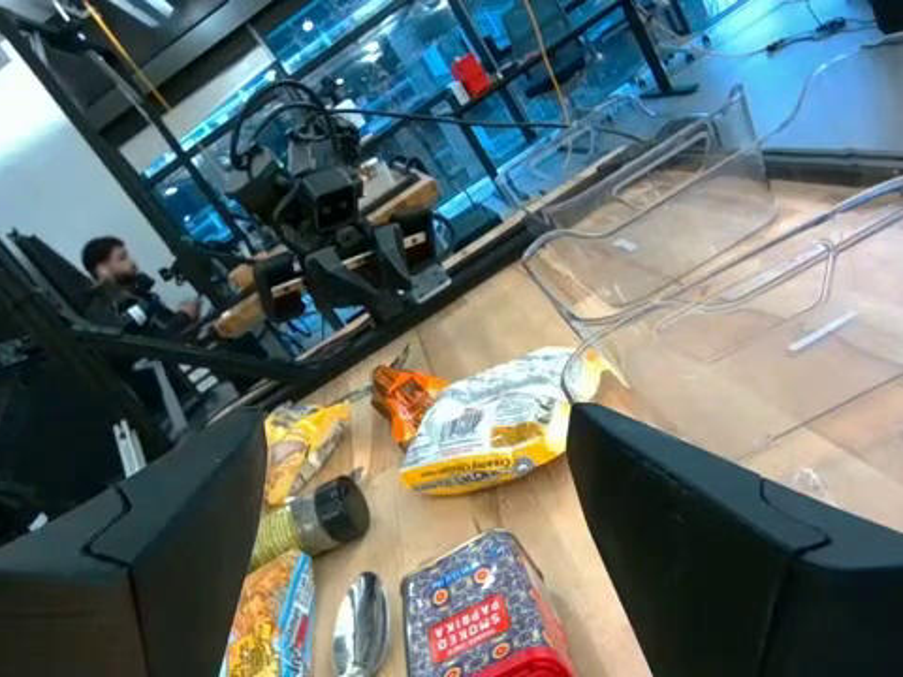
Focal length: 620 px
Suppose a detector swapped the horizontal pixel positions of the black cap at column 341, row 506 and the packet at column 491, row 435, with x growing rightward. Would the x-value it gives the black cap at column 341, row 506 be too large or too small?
Too large
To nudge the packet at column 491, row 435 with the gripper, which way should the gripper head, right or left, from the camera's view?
Right
